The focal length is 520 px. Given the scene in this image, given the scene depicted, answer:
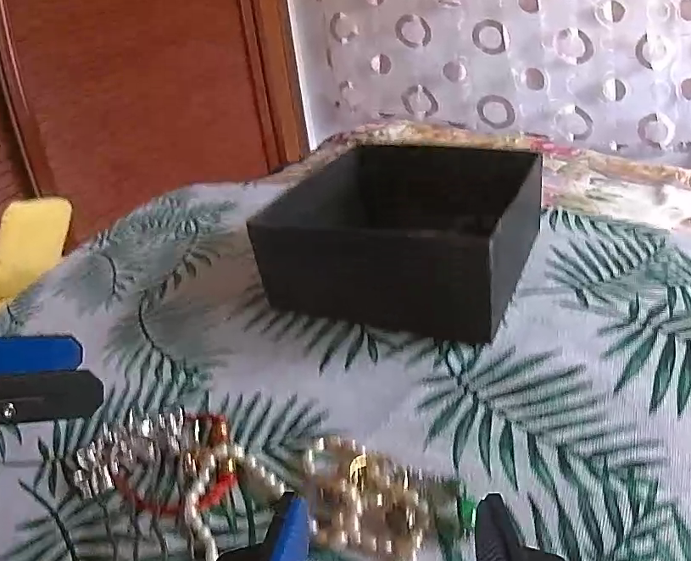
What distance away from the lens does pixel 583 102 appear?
1827 mm

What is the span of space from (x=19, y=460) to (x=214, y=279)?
0.172m

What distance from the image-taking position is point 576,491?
0.534ft

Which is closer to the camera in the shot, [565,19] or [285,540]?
[285,540]

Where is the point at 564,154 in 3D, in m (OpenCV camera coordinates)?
(0.578, -0.362, 1.309)

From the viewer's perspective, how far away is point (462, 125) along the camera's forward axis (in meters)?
2.136

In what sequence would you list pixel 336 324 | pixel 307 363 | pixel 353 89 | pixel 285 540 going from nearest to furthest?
pixel 285 540, pixel 307 363, pixel 336 324, pixel 353 89

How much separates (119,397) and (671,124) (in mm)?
2084

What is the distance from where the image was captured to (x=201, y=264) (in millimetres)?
370

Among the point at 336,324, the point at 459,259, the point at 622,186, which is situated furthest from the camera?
the point at 622,186

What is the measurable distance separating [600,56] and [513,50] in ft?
1.124

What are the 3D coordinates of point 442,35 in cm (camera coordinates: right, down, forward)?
(36.8, -103.0, 197.1)

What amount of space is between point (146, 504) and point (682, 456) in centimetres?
21.9

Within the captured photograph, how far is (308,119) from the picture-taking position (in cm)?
247.0

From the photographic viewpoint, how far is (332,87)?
91.52 inches

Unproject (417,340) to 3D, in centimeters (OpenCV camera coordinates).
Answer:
(3.5, 2.9, 25.3)

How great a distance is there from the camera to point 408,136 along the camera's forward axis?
4.717 feet

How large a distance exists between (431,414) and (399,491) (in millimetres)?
43

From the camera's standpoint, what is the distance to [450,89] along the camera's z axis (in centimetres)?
208.1

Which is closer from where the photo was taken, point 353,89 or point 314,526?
point 314,526

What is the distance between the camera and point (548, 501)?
16.2cm

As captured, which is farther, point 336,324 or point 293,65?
point 293,65

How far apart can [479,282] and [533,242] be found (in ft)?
0.385
